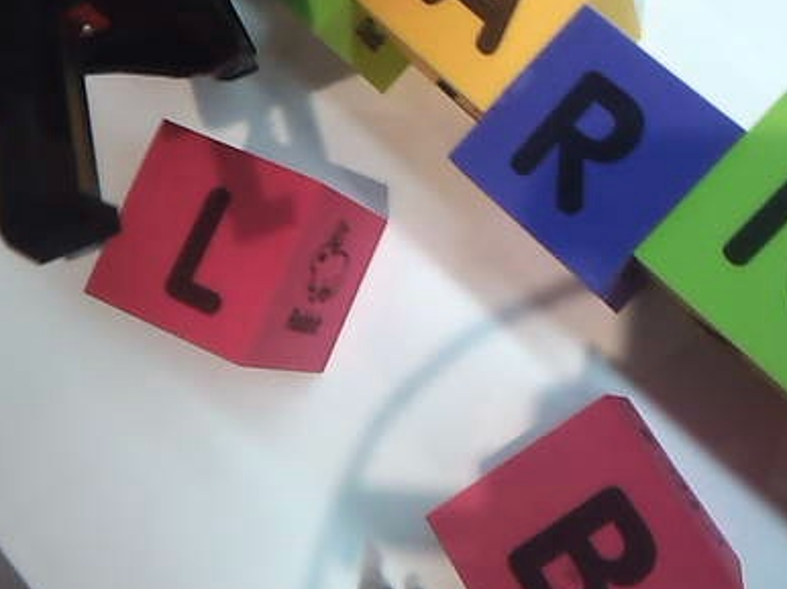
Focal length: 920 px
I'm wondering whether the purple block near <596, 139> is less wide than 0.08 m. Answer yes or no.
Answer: yes
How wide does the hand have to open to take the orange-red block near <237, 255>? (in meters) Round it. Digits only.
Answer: 0.07
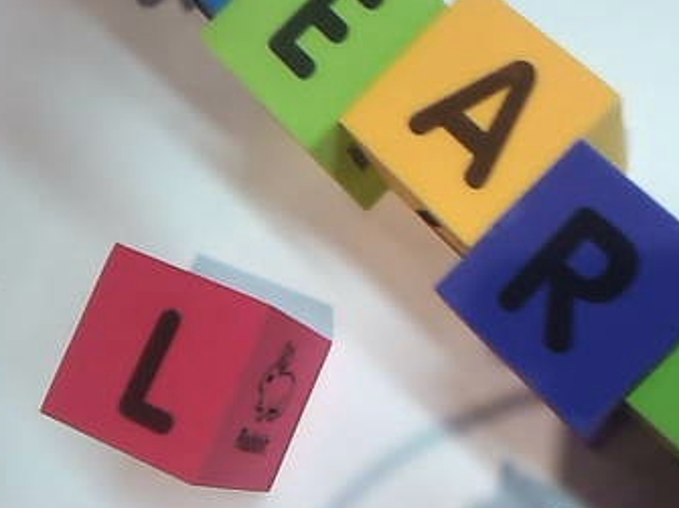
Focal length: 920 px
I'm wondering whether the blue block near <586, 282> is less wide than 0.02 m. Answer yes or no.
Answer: no
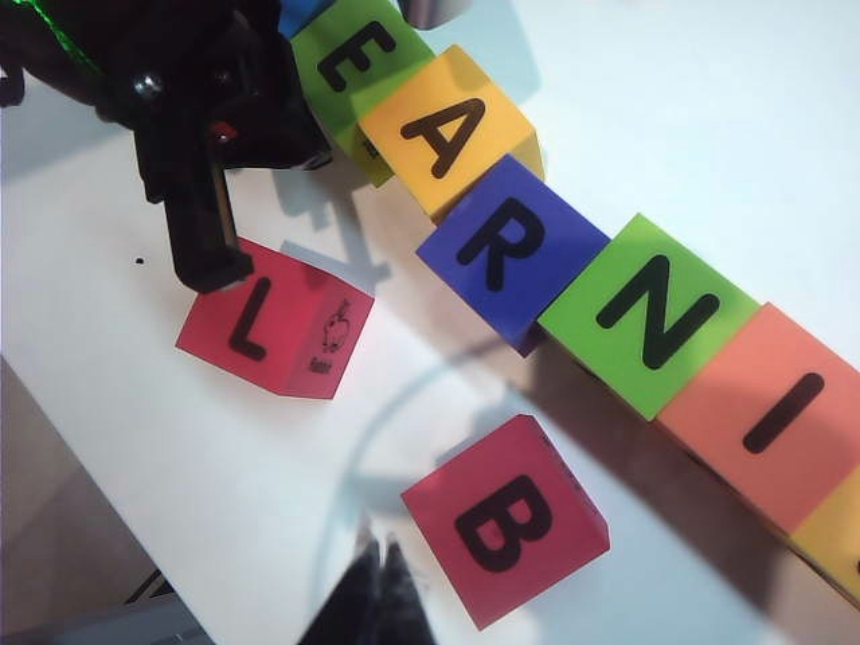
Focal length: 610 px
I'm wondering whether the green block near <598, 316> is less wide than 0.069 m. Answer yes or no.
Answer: yes
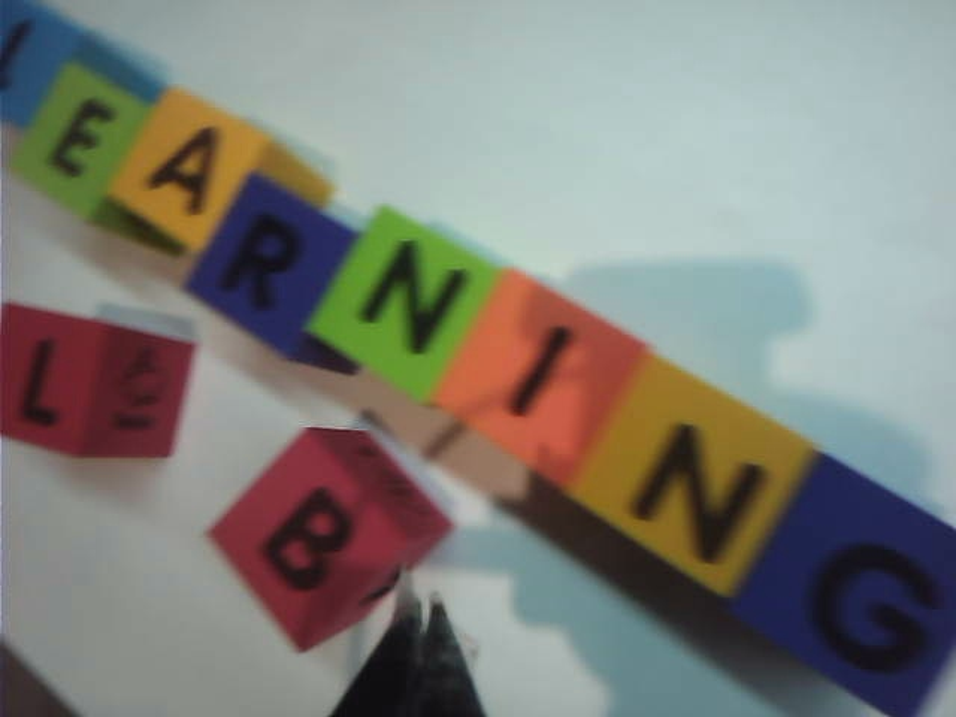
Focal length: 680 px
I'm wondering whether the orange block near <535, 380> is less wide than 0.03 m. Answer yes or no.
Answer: no
